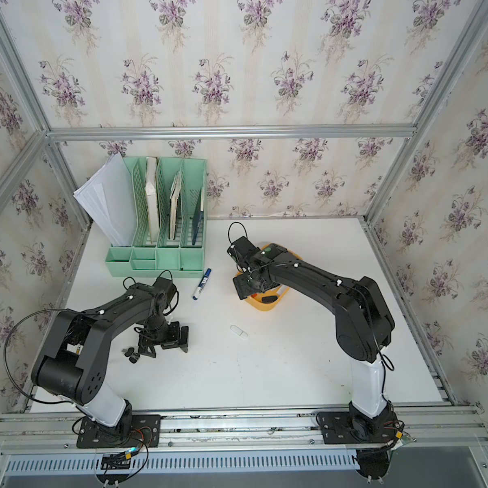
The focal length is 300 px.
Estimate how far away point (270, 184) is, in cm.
116.7
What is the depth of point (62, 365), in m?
0.460
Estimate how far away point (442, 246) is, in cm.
89.9
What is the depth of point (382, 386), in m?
0.614
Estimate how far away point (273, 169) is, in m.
1.121
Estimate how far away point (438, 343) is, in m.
0.916
